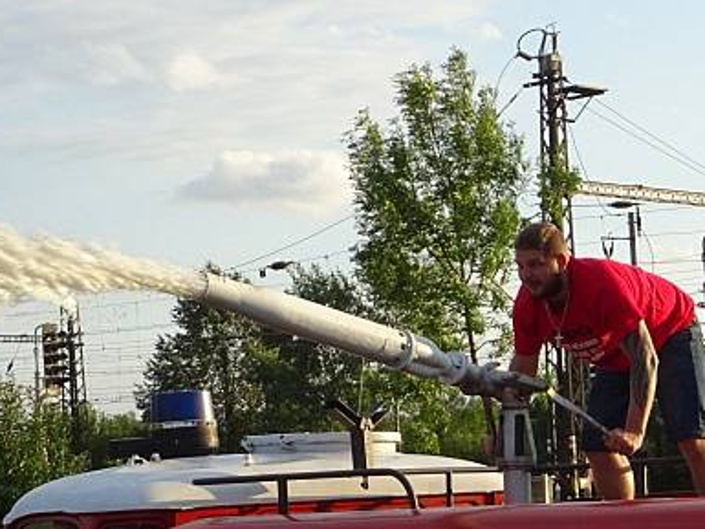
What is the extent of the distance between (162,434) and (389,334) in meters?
1.23

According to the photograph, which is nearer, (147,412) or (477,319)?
(147,412)

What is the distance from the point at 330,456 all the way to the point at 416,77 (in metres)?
20.3

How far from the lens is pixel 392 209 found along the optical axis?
27.2 meters

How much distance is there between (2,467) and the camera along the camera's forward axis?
44.9 metres

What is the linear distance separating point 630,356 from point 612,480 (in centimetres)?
50

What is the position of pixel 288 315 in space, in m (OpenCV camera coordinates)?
(-0.25, 0.20, 7.62)

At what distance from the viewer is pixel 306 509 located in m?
7.87

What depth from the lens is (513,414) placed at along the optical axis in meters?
7.09

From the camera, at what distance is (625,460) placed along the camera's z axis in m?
7.44

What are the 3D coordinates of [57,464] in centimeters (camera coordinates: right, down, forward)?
(-707, 480, 4648)

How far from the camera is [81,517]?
7624 millimetres

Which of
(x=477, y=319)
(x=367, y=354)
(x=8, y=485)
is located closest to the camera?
(x=367, y=354)

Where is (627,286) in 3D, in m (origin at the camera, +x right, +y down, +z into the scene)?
(1.10, 0.09, 7.63)

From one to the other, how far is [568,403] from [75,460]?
138 ft

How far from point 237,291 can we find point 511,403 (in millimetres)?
1228

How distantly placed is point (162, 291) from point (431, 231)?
19661 millimetres

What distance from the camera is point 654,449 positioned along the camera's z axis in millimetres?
42789

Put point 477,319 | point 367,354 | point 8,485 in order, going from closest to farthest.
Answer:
point 367,354 → point 477,319 → point 8,485

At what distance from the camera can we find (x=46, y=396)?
5415 cm

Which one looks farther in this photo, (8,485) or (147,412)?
(8,485)

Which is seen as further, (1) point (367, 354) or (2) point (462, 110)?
(2) point (462, 110)

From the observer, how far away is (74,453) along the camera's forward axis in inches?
2113
